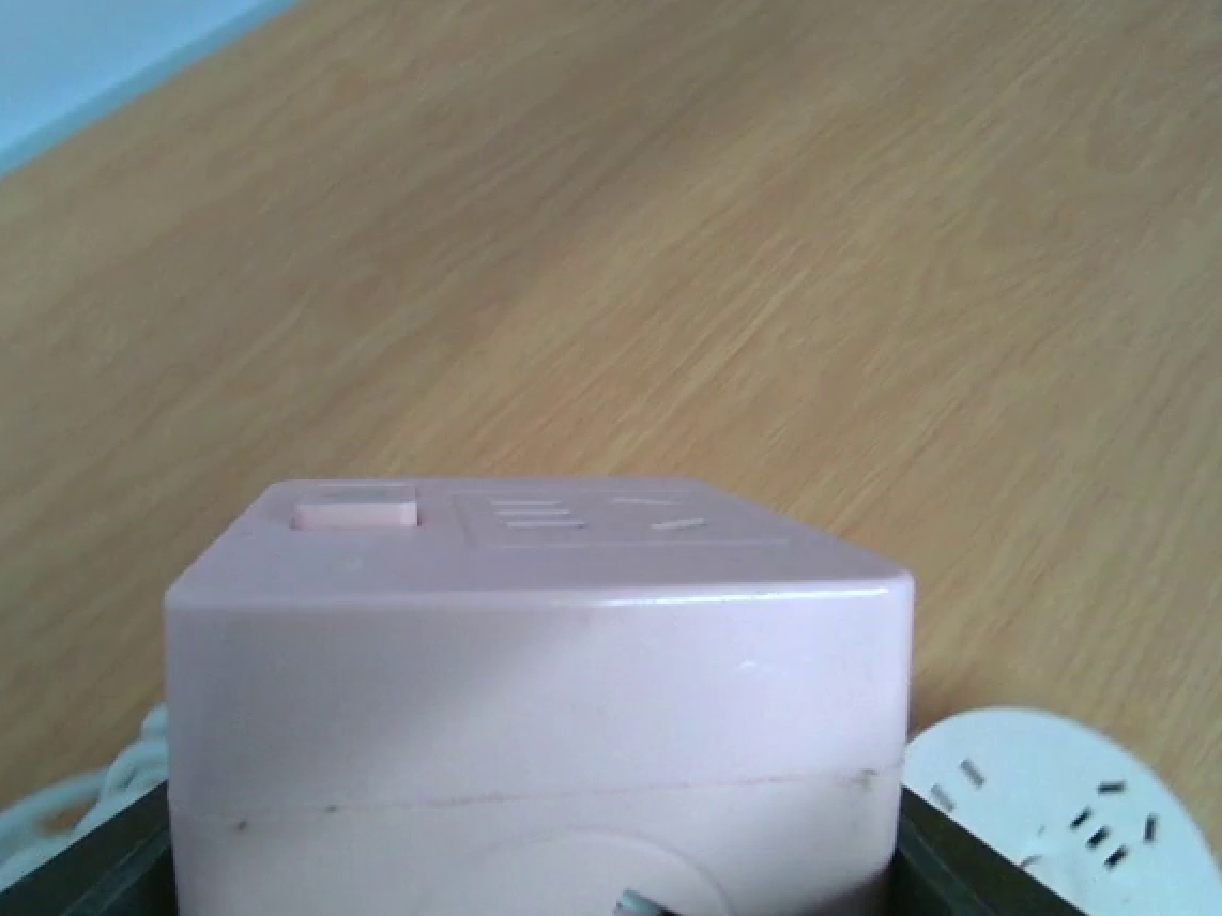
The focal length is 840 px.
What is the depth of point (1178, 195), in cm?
38.1
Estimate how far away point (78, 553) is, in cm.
30.8
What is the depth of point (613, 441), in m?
0.327
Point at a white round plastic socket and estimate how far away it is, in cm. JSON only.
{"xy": [1034, 782], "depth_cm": 24.3}
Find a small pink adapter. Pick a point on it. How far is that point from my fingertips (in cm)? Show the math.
Where the fingertips would meet: pixel (535, 804), depth ≈ 9.5 cm
Small pink adapter: pixel (540, 754), depth ≈ 6.0 cm
Forward = object depth − fingertip depth = 6.0 − 9.5 = -3.5 cm
Right of the fingertips ≈ 0.0 cm
Down from the fingertips ≈ -1.6 cm
Straight-line distance = √(forward² + right² + down²) = √((-3.5)² + 0.0² + (-1.6)²) = 3.8 cm
